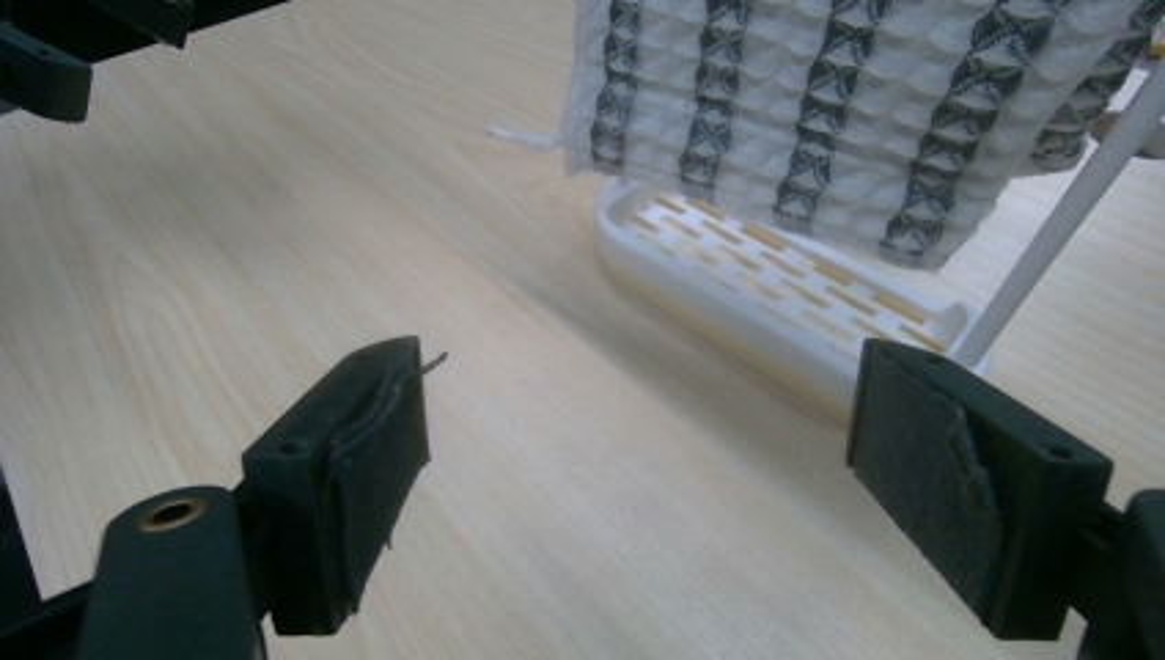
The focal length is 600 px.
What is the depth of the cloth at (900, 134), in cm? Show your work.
Physical size ≈ 15.0 cm
Edges: (561, 134), (1086, 134)
Apparent size = 1086 − 561 = 525 px
Depth = focal length × physical size / apparent size = 600 × 15.0 / 525 = 17.1 cm
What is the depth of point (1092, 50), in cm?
12.6
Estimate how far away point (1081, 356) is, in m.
0.234
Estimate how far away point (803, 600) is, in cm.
18.0
